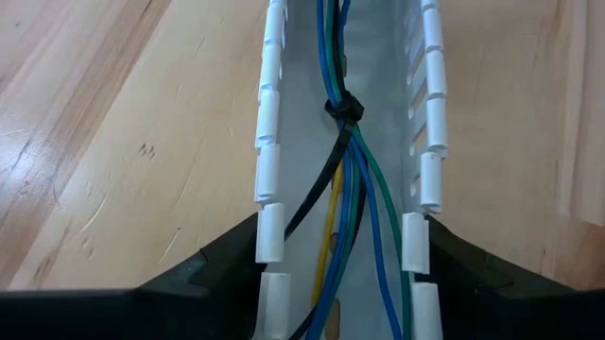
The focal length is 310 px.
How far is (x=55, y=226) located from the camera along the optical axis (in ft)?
0.423

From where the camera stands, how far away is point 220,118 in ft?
0.451

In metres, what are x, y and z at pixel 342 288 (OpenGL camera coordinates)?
(0.014, -0.043, -0.115)

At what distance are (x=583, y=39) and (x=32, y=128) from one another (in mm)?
256

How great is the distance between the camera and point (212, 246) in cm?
7.7

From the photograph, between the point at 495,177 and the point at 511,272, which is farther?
the point at 495,177

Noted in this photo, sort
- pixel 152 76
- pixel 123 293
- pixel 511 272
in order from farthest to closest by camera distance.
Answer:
1. pixel 152 76
2. pixel 511 272
3. pixel 123 293

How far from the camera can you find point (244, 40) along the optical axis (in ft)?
0.482

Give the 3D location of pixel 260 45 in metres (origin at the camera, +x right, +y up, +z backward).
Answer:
(-0.021, 0.061, -0.145)

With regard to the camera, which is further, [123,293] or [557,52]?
[557,52]

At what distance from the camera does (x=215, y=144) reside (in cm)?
13.4

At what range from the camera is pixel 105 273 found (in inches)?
4.85

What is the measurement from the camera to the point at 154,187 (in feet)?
0.430

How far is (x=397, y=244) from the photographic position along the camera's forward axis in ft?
0.384

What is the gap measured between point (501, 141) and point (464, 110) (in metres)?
0.020

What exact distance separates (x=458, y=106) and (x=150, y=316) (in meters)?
0.136

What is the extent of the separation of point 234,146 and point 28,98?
0.105 meters

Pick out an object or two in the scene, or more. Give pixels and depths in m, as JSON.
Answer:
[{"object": "black ziptie", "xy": [345, 107], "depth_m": 0.114}, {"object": "white slotted tray", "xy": [272, 170], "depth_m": 0.085}]
